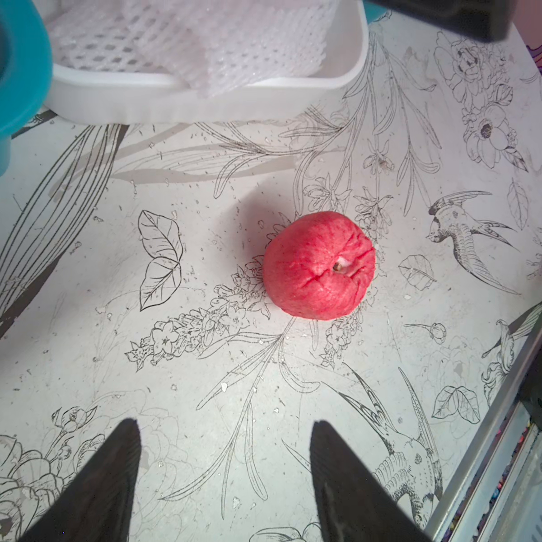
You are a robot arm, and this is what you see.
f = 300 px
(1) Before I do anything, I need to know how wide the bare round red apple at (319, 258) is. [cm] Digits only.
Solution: 7.1
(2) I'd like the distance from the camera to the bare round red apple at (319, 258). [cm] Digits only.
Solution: 18.4
